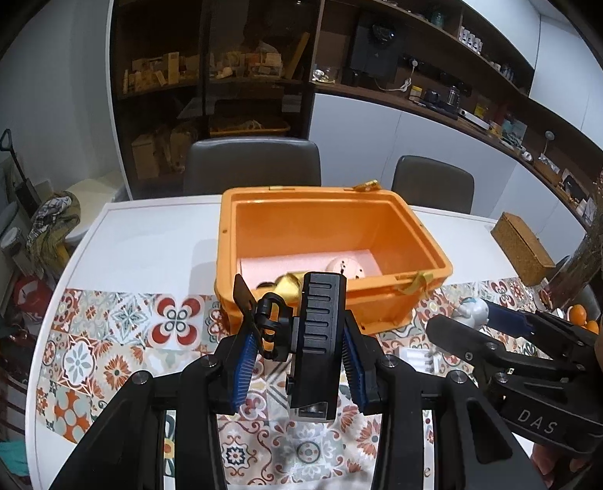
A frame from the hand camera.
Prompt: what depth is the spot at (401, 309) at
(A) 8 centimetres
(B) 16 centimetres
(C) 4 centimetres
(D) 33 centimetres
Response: (D) 33 centimetres

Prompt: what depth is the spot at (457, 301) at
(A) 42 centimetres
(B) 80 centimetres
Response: (A) 42 centimetres

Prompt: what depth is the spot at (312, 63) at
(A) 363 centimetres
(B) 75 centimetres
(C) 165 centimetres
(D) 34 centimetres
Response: (B) 75 centimetres

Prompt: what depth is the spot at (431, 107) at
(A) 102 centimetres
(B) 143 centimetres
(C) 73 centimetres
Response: (A) 102 centimetres

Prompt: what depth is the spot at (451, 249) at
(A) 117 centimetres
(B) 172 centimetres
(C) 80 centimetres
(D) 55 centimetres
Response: (D) 55 centimetres

